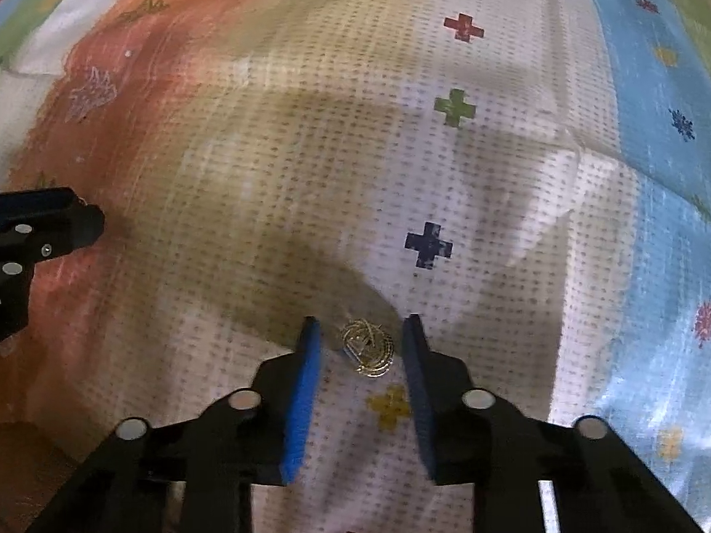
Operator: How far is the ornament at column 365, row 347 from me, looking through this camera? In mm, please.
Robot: Approximately 120 millimeters.
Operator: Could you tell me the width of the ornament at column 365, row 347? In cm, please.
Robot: I'd say 1.5 centimeters.
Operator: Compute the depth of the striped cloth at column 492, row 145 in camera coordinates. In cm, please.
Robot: Estimated at 13.9 centimeters.
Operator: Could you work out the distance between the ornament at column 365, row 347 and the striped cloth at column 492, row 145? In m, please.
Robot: Around 0.089 meters.
